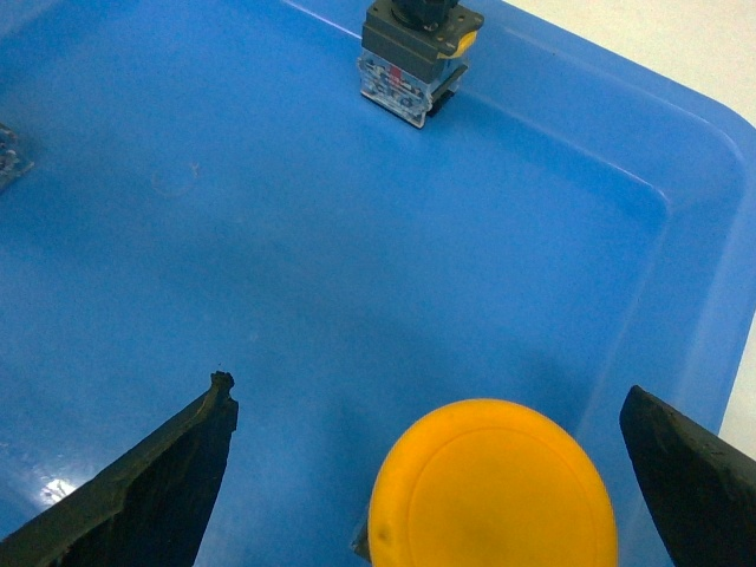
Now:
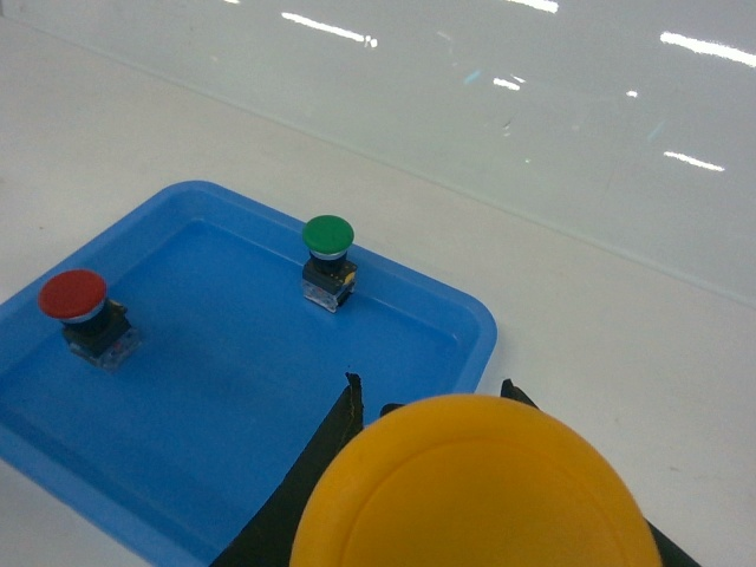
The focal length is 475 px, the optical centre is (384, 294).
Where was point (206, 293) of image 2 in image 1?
[171, 77]
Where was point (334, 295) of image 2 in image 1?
[428, 86]
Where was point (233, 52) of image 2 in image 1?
out of view
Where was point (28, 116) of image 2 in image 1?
out of view
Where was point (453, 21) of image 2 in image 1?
out of view
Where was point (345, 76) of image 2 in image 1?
out of view
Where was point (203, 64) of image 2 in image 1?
out of view
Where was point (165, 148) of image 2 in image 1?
out of view
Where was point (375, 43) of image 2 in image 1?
out of view
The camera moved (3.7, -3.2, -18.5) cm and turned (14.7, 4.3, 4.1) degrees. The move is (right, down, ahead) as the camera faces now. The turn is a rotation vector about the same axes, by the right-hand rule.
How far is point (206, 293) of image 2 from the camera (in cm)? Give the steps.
In image 1: (171, 77)
Lens distortion: small
Without the rotation = (171, 77) rotated by (-14.7, -4.3, -4.1) degrees = (134, 222)
Parallax in x = 134 - 206 = -72 px
Pixels from centre = 134 - 384 = -250 px
Depth = (focal length * move right - pixels from centre * move ahead) / parallax = (475 * 3.7 - (-250) * (-18.5)) / (-72) = (1757.5 - 4625) / (-72) = -2867.5 / (-72) = 39.8 cm
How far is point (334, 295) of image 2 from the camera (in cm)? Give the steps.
In image 1: (428, 86)
Lens distortion: small
Without the rotation = (428, 86) rotated by (-14.7, -4.3, -4.1) degrees = (381, 218)
Parallax in y = 218 - 295 = -77 px
Pixels from centre = 218 - 294 = -76 px
Depth = (focal length * move down - pixels from centre * move ahead) / parallax = (475 * (-3.2) - (-76) * (-18.5)) / (-77) = (-1520 - 1406) / (-77) = -2926 / (-77) = 38.0 cm
